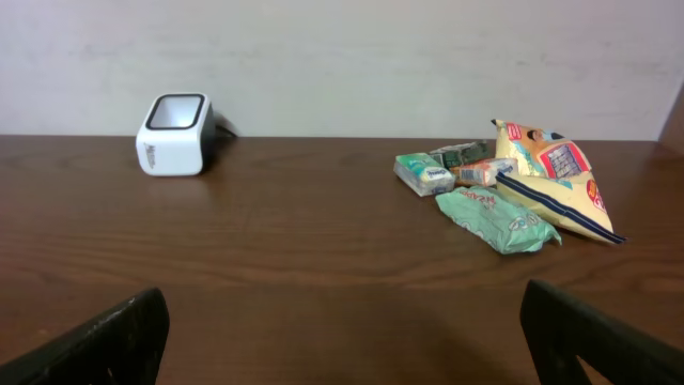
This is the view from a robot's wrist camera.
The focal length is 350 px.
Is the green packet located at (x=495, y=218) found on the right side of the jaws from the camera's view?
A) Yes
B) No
A)
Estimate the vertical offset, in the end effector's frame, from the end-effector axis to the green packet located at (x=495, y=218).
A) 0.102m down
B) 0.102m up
A)
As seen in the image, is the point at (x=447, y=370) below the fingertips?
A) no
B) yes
B)
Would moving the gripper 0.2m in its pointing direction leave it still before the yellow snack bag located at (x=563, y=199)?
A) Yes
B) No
A)
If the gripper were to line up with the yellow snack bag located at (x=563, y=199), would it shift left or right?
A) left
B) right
B)
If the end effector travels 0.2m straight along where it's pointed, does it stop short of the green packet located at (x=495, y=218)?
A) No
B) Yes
B)
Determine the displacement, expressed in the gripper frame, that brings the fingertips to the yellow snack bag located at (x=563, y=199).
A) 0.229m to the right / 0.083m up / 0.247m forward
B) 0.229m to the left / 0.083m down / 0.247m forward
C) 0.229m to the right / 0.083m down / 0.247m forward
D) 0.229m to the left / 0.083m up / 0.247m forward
C)
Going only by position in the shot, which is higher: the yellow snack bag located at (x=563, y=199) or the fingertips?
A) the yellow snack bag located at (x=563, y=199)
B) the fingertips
A)
